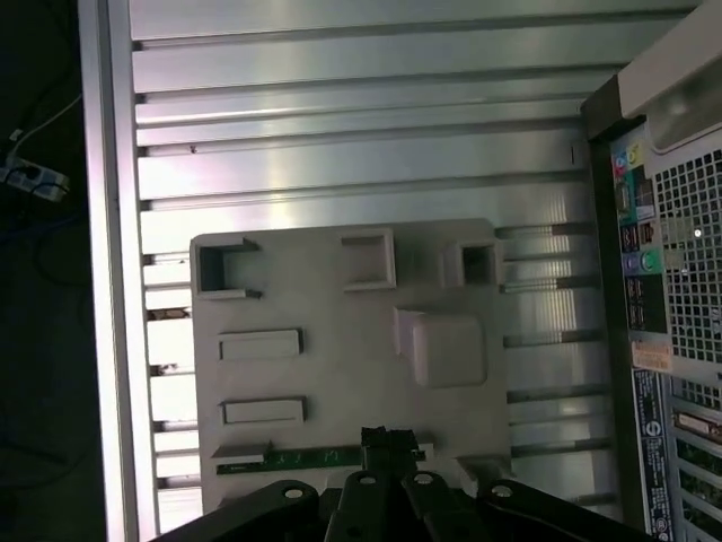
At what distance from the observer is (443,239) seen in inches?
12.56

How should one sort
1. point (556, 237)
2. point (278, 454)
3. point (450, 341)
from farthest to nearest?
point (556, 237) → point (278, 454) → point (450, 341)

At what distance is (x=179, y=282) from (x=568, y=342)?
0.934 feet

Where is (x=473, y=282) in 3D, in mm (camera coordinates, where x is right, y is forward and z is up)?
(80, 314, -4)

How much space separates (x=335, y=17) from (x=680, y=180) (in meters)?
0.26

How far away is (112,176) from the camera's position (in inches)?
12.77

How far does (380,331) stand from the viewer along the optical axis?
0.31m

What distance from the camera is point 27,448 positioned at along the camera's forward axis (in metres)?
1.12

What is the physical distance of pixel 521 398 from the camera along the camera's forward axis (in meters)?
0.32

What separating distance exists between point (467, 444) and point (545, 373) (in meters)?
0.08

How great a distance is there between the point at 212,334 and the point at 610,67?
35.3 cm

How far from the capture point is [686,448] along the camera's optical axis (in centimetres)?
28.4

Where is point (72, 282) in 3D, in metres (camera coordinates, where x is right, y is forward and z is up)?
(-0.736, 1.139, -0.013)

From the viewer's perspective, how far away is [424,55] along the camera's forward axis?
1.088ft

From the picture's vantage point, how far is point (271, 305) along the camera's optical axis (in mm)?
314

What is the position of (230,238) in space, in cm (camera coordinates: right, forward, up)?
(-8.0, 28.0, 2.4)

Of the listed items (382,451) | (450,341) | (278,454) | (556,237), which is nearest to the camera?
(382,451)

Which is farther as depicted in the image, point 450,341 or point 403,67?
point 403,67

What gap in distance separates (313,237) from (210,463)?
0.16m

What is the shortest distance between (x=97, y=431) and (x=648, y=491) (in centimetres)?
122.0

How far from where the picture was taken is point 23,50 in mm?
1160

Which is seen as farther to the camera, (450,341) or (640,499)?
(640,499)

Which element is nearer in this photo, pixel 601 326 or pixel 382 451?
pixel 382 451
